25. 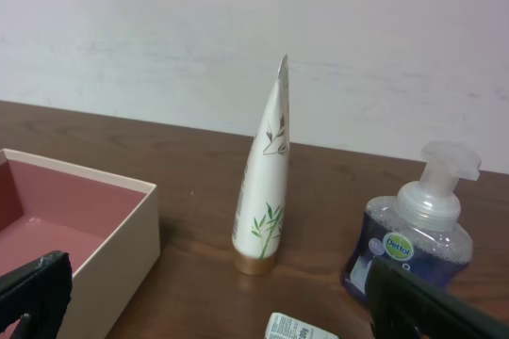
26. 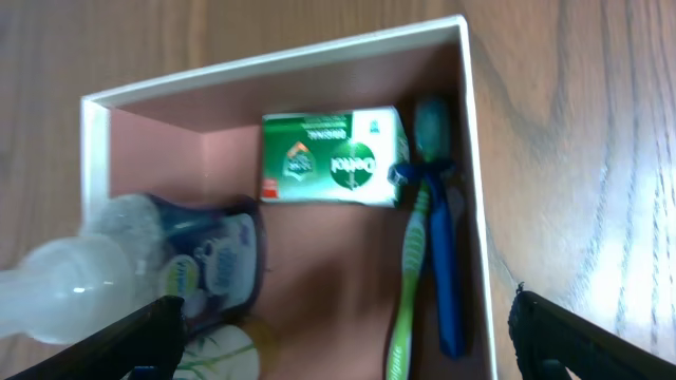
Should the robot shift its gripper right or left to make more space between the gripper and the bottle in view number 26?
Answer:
right
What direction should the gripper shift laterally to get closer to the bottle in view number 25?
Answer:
right
